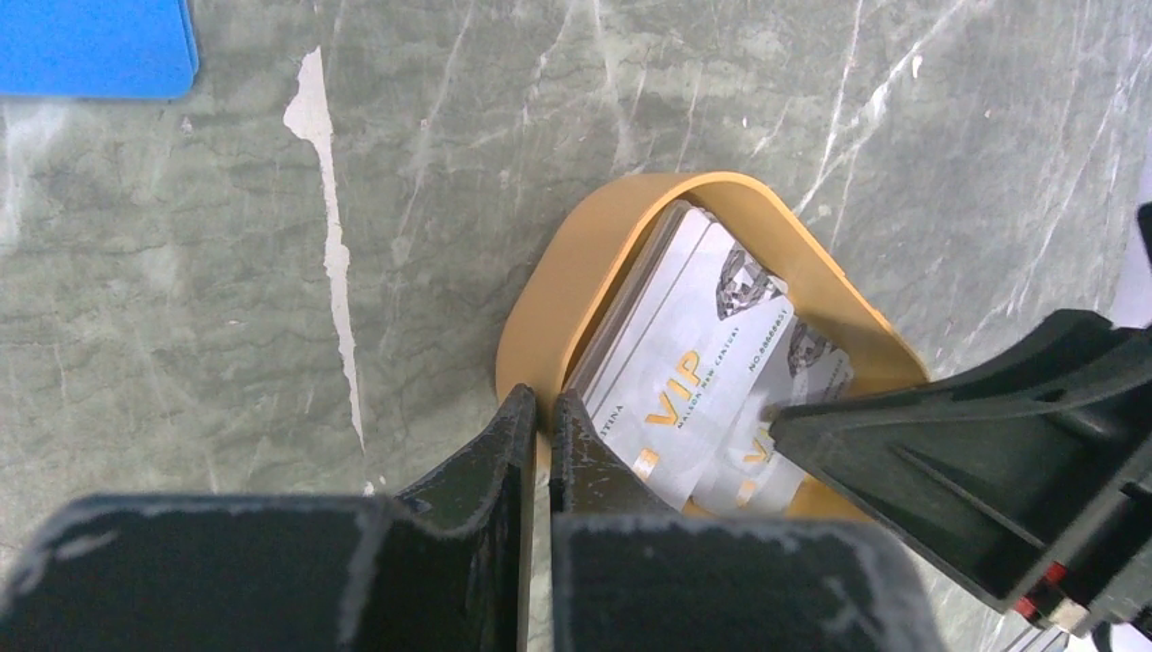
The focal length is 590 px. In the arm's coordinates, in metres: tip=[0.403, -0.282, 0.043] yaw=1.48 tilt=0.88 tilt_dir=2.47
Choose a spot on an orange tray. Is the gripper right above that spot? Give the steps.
Orange tray: pixel (590, 254)
Going straight down, the gripper lands at: (489, 368)
Error right in the image ≈ 0.014 m
Error up in the image ≈ 0.036 m
Image right, in the arm's axes = (cos(yaw), sin(yaw)) = (cos(1.48), sin(1.48)) = (0.091, 0.996)
Image up, in the arm's axes = (-sin(yaw), cos(yaw)) = (-0.996, 0.091)
Move = error right * image right + error up * image up = 0.014 * (0.091, 0.996) + 0.036 * (-0.996, 0.091) = (-0.035, 0.017) m
Target = tip + move = (0.403, -0.282) + (-0.035, 0.017) = (0.368, -0.265) m
Length of the move = sqrt((-0.035)^2 + 0.017^2) = 0.039 m
Lined up (within 0.02 m)? 0.039 >= 0.02, so no
